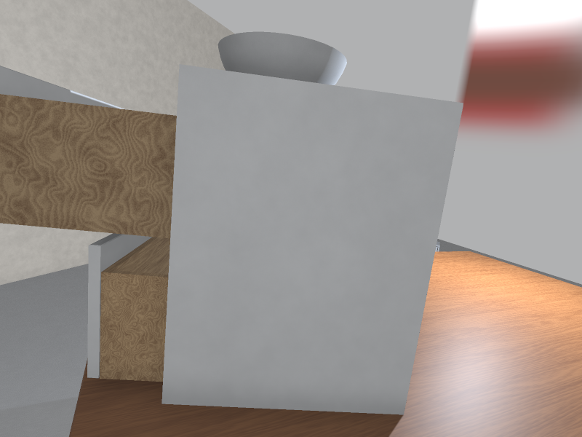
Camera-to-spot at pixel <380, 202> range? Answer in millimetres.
337mm

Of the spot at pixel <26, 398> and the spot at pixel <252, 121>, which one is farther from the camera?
the spot at pixel <26, 398>

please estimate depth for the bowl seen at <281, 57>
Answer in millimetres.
353mm

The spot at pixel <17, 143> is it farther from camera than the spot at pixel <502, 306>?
no

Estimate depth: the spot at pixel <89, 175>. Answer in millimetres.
330mm

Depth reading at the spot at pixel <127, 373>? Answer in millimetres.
371mm

